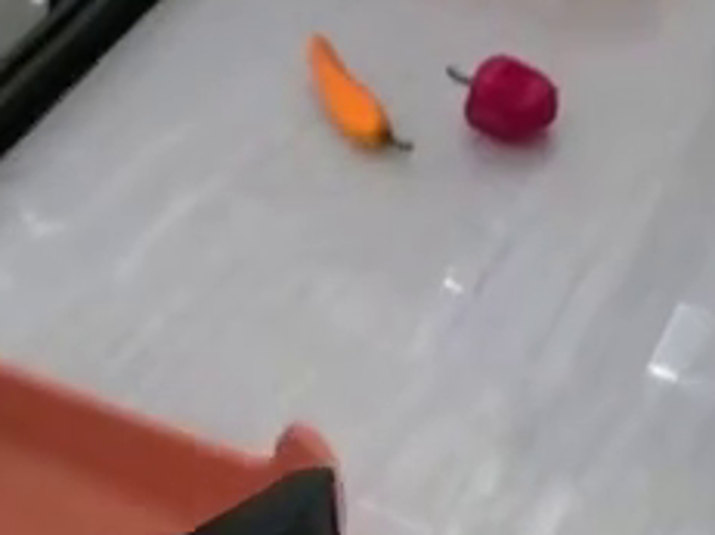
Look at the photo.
[request] What would you say the width of the small red pepper @ x=509, y=100 is? In centimeters, please.
[reply] 3.4
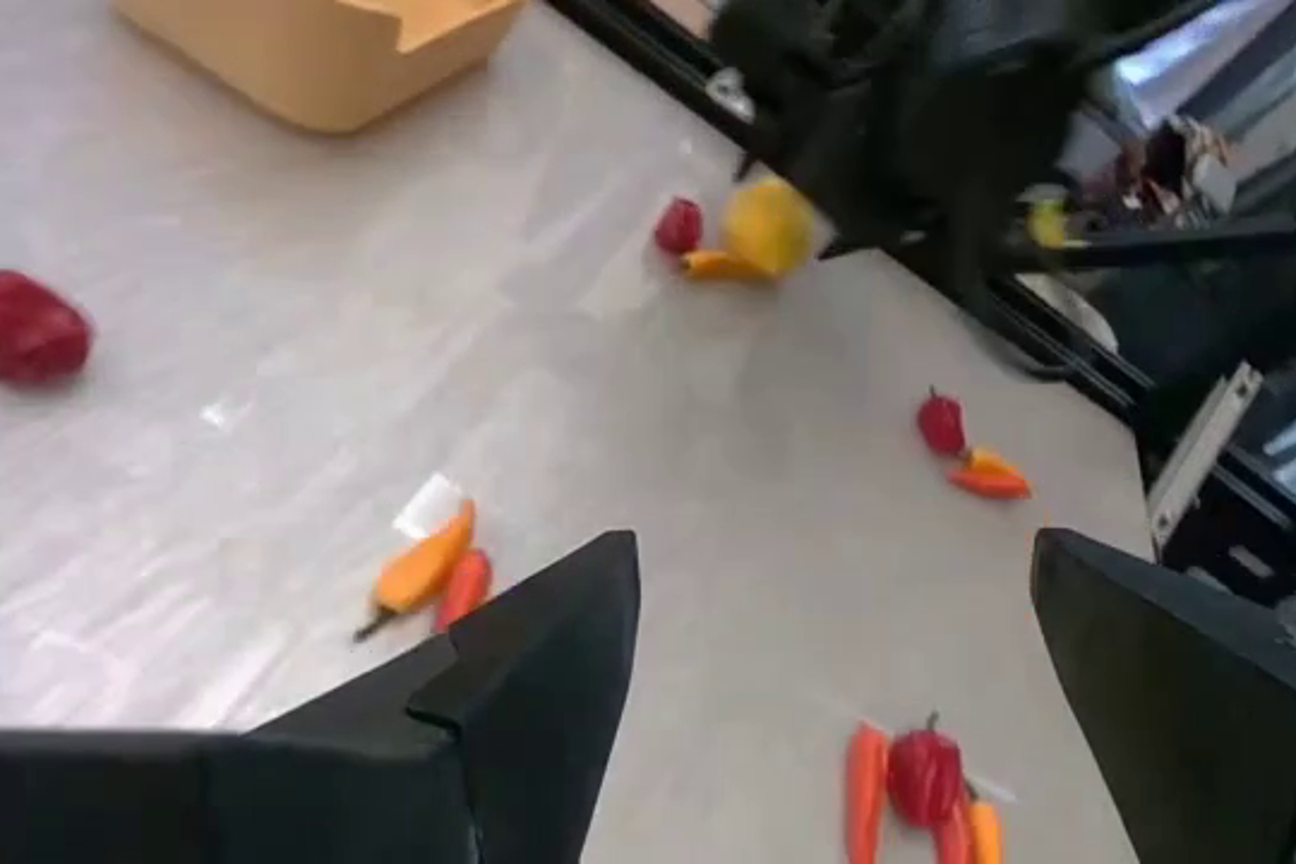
[request] What would you say the width of the red pepper @ x=925, y=752 is? In centimeters, please.
[reply] 3.4
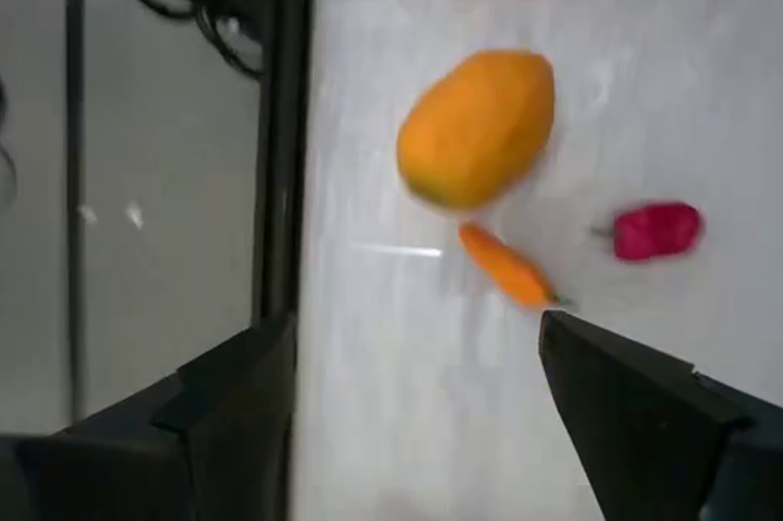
[request] What would you say the width of the yellow-orange fruit @ x=475, y=129 is? In centimeters, please.
[reply] 7.1
